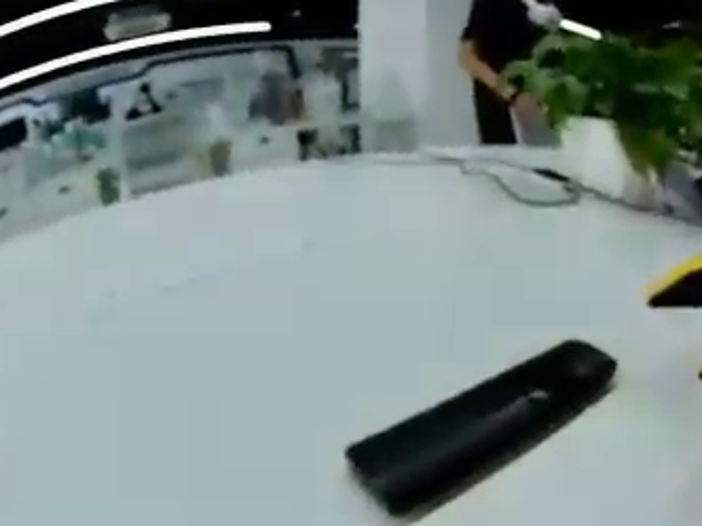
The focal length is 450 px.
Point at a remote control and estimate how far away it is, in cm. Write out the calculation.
Pixel: (481, 425)
Edge pixels: (470, 390), (507, 464)
Apparent span = sqrt((507 - 470)^2 + (464 - 390)^2) = 83 px
Physical span: about 3.8 cm
Distance from the camera = focal length * physical span / apparent span = 450 * 3.8 / 83 = 20.6 cm
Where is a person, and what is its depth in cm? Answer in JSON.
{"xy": [508, 13], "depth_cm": 123.7}
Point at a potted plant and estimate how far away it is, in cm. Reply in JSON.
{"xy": [643, 98], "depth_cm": 51.4}
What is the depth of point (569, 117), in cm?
65.6
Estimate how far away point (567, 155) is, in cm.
71.7
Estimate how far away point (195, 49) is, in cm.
283.5
